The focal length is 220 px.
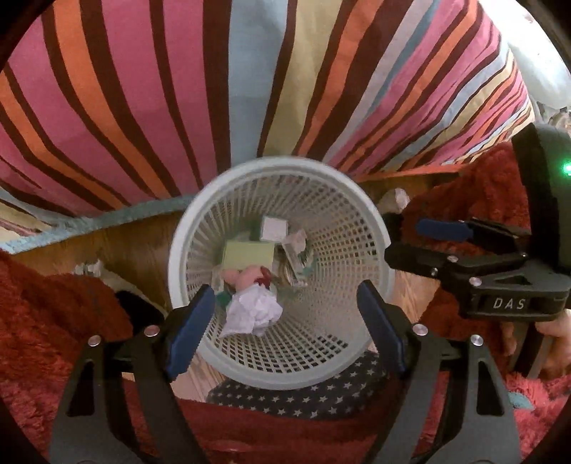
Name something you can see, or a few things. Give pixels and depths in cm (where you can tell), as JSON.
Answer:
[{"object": "crumpled white paper ball", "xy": [255, 311], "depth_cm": 23.6}, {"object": "pale green box", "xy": [250, 255], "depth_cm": 33.1}, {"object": "striped bedcover", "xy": [250, 89], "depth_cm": 12.6}, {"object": "white mesh waste basket", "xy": [278, 168]}]

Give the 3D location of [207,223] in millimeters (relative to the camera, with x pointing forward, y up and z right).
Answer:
(222, 9, -82)

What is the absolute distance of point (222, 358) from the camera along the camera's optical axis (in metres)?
0.177

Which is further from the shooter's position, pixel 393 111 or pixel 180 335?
pixel 393 111

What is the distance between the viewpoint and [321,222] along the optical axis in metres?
0.331

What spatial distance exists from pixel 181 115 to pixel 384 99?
0.175 m

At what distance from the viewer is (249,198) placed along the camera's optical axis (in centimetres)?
27.5

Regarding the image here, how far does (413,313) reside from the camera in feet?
1.803

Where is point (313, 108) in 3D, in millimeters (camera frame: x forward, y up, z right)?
(161, 103, 23)

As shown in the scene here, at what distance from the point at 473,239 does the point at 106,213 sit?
1.324ft

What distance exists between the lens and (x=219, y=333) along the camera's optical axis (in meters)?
0.214

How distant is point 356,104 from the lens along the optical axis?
16.5 cm

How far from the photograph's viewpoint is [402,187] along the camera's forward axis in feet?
1.809

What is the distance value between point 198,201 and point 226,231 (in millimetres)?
139

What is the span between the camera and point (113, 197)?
186mm

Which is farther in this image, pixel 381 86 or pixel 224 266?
pixel 224 266

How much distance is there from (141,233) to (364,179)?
444 millimetres

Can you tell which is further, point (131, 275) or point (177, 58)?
point (131, 275)
